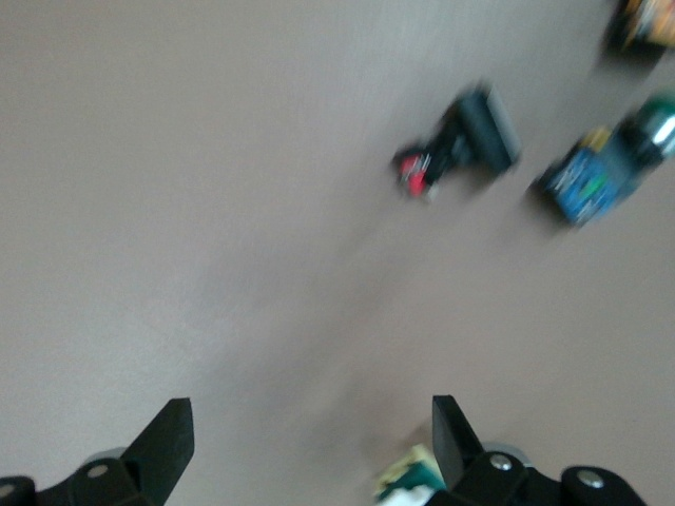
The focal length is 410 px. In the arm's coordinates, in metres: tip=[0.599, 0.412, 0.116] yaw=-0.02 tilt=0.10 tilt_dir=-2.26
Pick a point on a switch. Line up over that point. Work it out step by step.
Switch: pixel (417, 483)
Where the gripper would land: (332, 310)
Offset right in the image: about 0.056 m
Offset up in the image: about -0.116 m
Image right, in the arm's axes = (cos(yaw), sin(yaw)) = (cos(-0.02), sin(-0.02)) = (1.000, -0.020)
Image up, in the arm's axes = (-sin(yaw), cos(yaw)) = (0.020, 1.000)
Move = offset right * image right + offset up * image up = 0.056 * (1.000, -0.020) + (-0.116) * (0.020, 1.000) = (0.054, -0.117) m
Target = tip + move = (0.599, 0.412) + (0.054, -0.117) = (0.653, 0.295) m
Distance to move = sqrt(0.054^2 + (-0.117)^2) = 0.129 m
Already lined up (within 0.02 m)? 0.129 >= 0.02, so no
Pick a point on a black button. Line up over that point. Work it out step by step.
Black button: pixel (452, 142)
Where the gripper would land: (332, 310)
Offset right in the image: about 0.071 m
Offset up in the image: about 0.106 m
Image right, in the arm's axes = (cos(yaw), sin(yaw)) = (cos(-0.02), sin(-0.02)) = (1.000, -0.020)
Image up, in the arm's axes = (-sin(yaw), cos(yaw)) = (0.020, 1.000)
Move = offset right * image right + offset up * image up = 0.071 * (1.000, -0.020) + 0.106 * (0.020, 1.000) = (0.073, 0.105) m
Target = tip + move = (0.599, 0.412) + (0.073, 0.105) = (0.672, 0.517) m
Distance to move = sqrt(0.073^2 + 0.105^2) = 0.128 m
Already lined up (within 0.02 m)? 0.128 >= 0.02, so no
